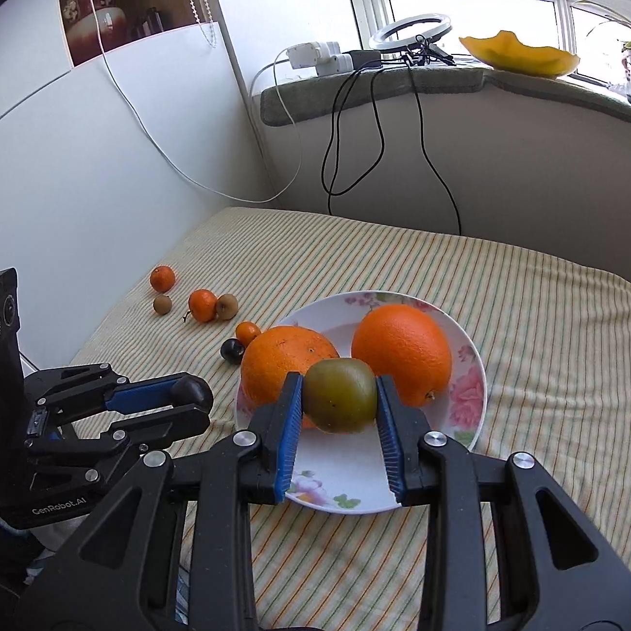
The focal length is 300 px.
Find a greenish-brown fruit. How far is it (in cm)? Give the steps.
Position in the image: (337, 388)
Opposite edges: (339, 358), (339, 433)
Apparent span = 433 - 358 = 75 px
True span ≈ 2.9 cm
Depth = focal length · true span / apparent span = 300 · 2.9 / 75 = 11.6 cm
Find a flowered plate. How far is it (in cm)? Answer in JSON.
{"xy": [337, 471], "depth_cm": 17.0}
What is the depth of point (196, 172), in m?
0.471
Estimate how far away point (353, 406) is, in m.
0.104
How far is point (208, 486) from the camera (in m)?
0.057
